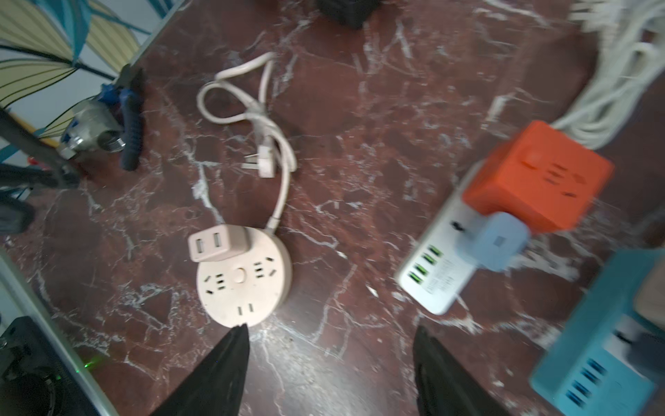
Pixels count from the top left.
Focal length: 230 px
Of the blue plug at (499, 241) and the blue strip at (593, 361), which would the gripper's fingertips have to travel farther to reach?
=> The blue strip
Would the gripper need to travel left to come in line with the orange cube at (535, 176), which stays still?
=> No
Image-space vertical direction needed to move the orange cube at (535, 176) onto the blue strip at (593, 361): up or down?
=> Down
